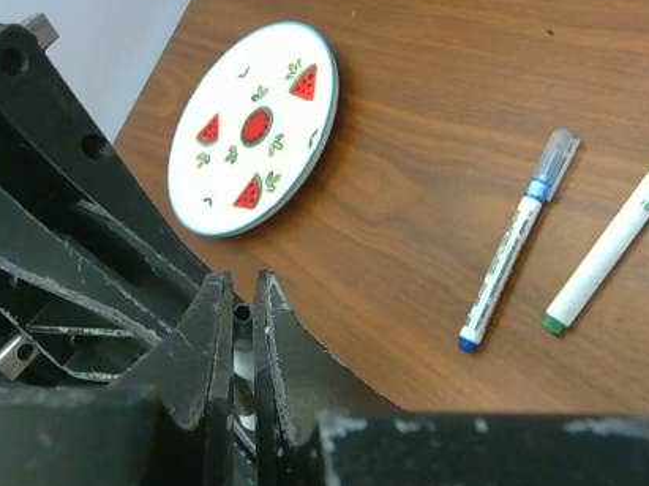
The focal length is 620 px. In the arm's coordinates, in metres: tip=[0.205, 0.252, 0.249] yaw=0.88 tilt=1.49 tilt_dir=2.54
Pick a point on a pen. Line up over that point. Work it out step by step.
Pen: pixel (562, 142)
Going straight down, the gripper lands at: (604, 440)
Error right in the image ≈ 0.028 m, after correcting for the viewing angle (in raw pixels, the point is left of the landing spot)
Error up in the image ≈ 0.153 m
Image right, in the arm's axes = (cos(yaw), sin(yaw)) = (cos(0.88), sin(0.88)) = (0.637, 0.771)
Image up, in the arm's axes = (-sin(yaw), cos(yaw)) = (-0.771, 0.637)
Move = error right × image right + error up × image up = 0.028 × (0.637, 0.771) + 0.153 × (-0.771, 0.637) = (-0.100, 0.119) m
Target = tip + move = (0.205, 0.252) + (-0.100, 0.119) = (0.105, 0.371) m
Length of the move = √((-0.100)² + 0.119²) = 0.155 m
Already lined up (within 0.02 m)? 0.155 ≥ 0.02, so no
